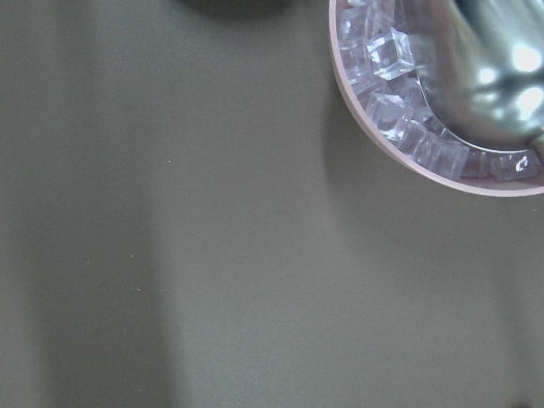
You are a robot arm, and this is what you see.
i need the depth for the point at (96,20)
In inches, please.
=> 13.8
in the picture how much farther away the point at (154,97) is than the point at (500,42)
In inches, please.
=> 3.1
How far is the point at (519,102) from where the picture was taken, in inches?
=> 10.6
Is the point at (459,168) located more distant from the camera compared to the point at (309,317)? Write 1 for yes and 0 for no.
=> 0
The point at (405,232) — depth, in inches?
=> 14.5
